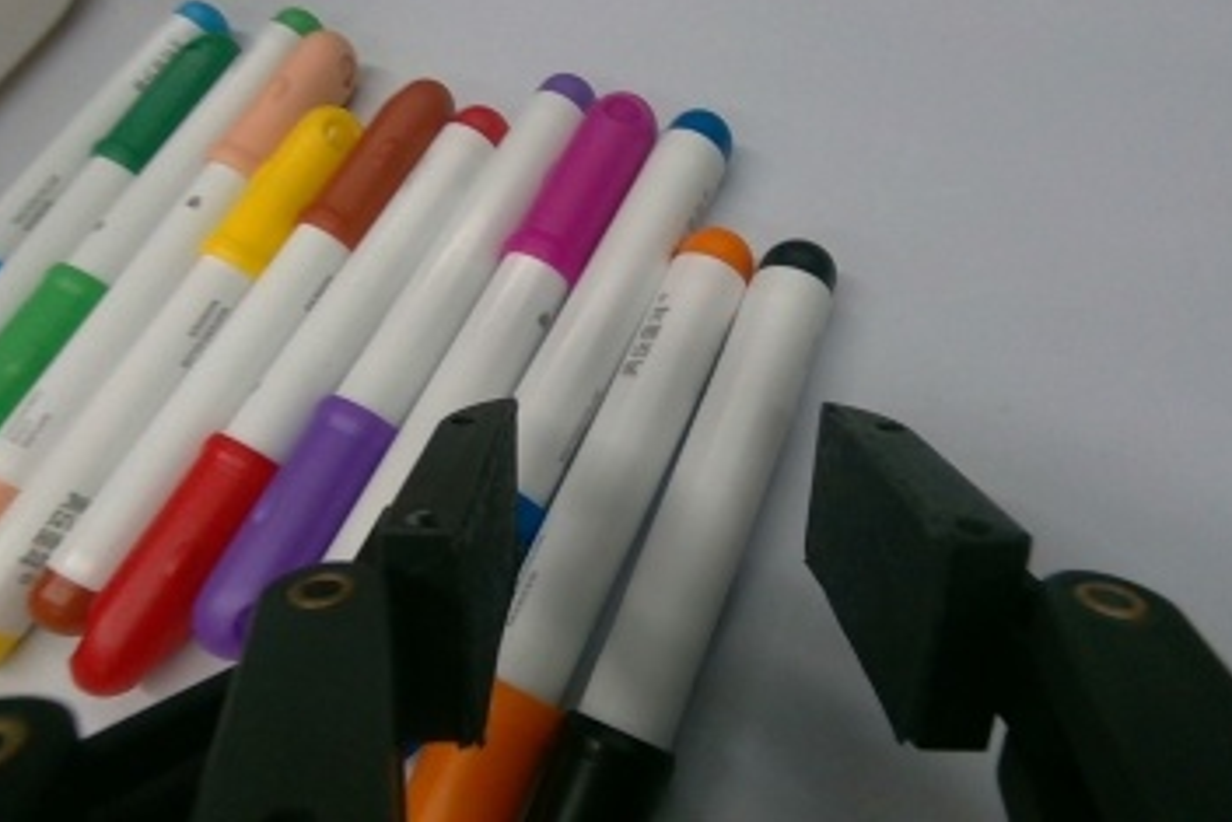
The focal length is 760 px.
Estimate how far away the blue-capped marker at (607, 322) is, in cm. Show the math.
True span ≈ 1.3 cm
Edges: (569, 302), (631, 335)
Span in pixels = √((631 - 569)² + (335 - 302)²) = 70 px
Distance = focal length · true span / span in pixels = 760 · 1.3 / 70 = 14.1 cm
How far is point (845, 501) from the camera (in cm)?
8.8
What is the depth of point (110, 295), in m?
0.165
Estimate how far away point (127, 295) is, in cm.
16.4
